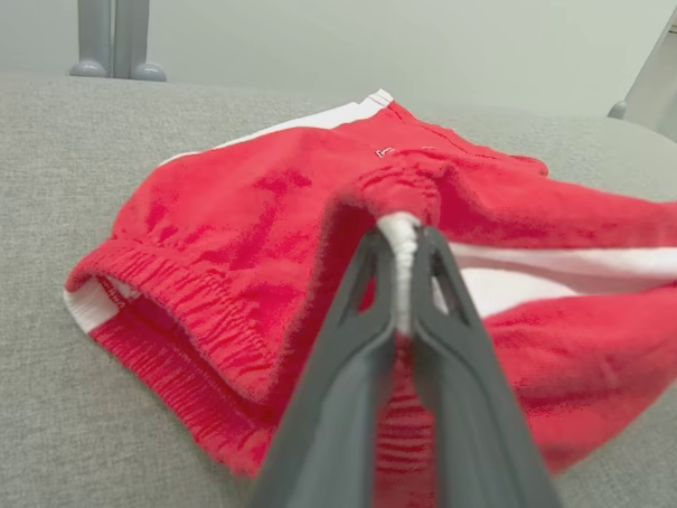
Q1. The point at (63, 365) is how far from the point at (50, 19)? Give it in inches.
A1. ~21.8 in

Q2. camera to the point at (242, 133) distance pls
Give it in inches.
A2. ~13.6 in

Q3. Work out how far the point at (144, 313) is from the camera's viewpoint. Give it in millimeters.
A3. ~208 mm

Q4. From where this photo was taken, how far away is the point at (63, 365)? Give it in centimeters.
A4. ~19.6 cm

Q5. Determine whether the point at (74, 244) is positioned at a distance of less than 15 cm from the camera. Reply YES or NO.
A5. NO

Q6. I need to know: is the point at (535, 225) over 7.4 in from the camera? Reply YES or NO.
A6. NO

